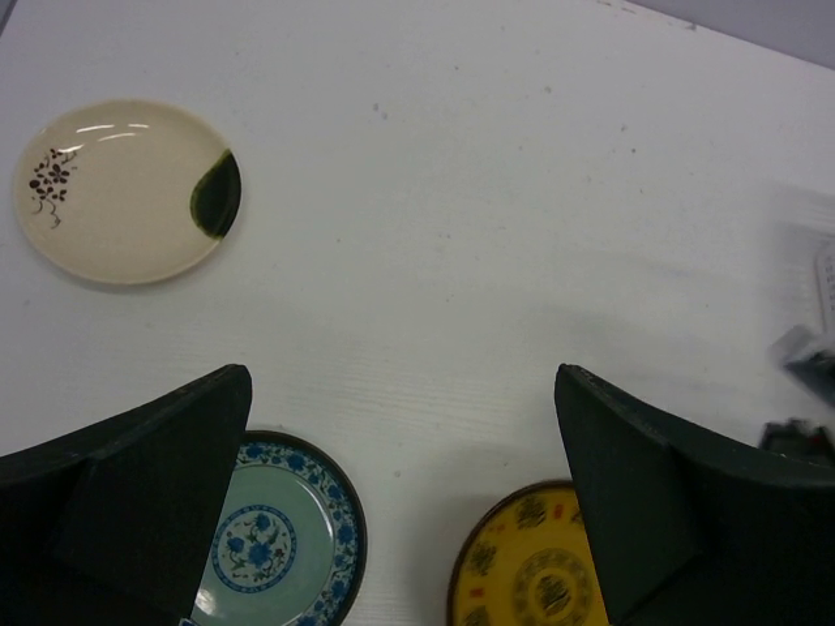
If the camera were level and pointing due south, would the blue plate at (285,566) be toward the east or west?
East
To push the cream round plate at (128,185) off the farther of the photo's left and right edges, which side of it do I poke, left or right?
Left
